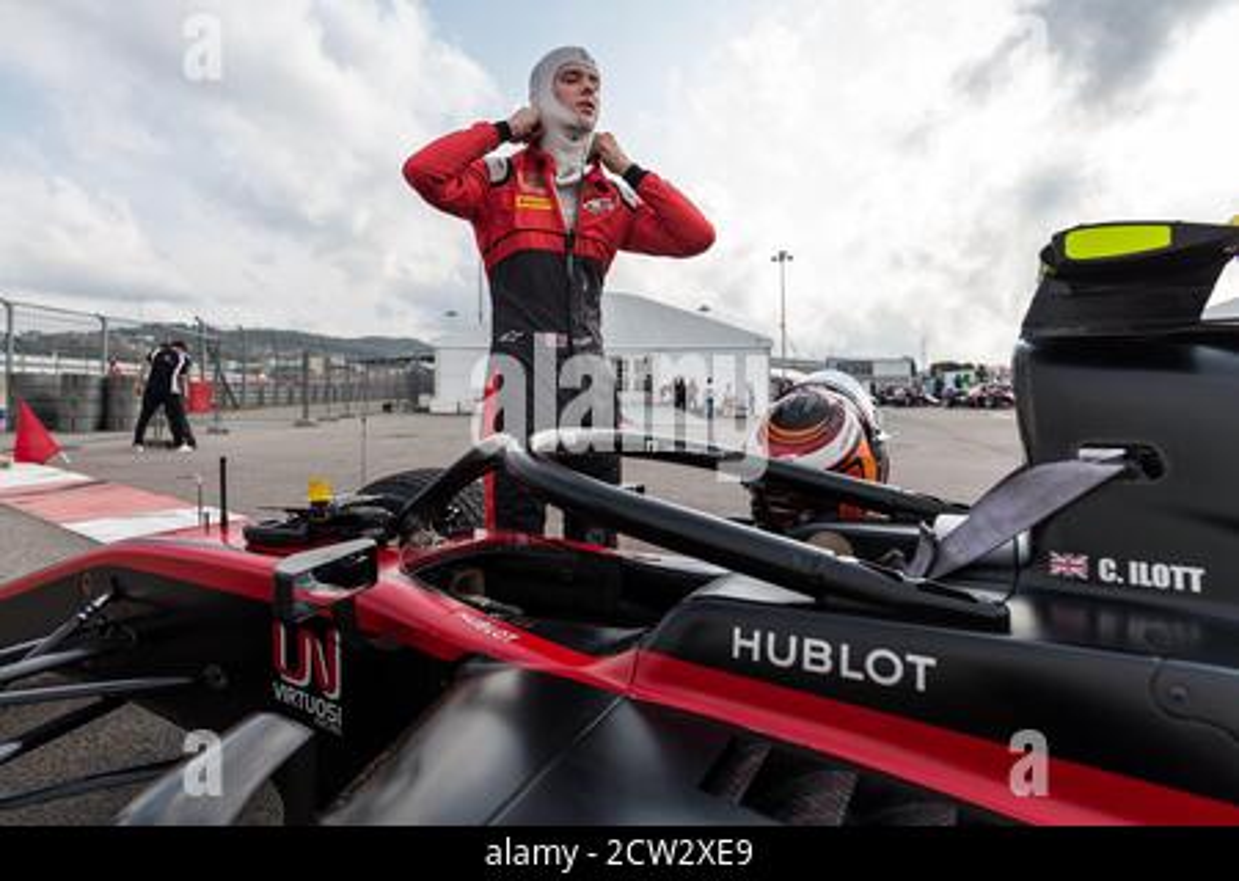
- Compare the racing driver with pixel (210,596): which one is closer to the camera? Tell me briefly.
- Pixel (210,596), by the look of it.
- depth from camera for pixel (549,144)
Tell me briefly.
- I'd estimate 2.58 m.
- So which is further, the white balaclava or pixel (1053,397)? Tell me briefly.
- The white balaclava.
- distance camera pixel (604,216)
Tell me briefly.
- Around 2.65 m.
